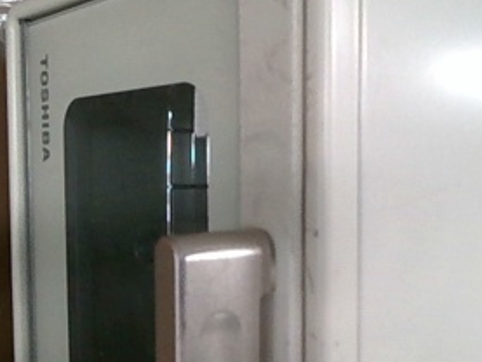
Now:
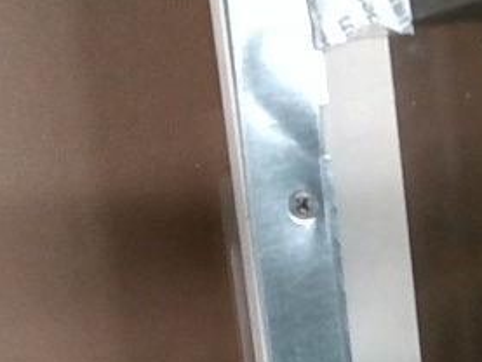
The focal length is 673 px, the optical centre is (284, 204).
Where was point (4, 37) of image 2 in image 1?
out of view
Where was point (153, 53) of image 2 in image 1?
out of view
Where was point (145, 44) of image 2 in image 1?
out of view
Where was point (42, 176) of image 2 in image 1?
out of view
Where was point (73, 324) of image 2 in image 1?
out of view
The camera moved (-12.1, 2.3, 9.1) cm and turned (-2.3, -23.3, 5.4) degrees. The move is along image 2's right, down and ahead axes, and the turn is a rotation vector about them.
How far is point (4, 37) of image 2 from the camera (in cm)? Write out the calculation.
Same point in image 1: out of view, so can't triangulate
Estimated depth: about 16.4 cm
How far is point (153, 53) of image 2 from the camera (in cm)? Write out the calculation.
Same point in image 1: out of view, so can't triangulate
Estimated depth: about 17.8 cm
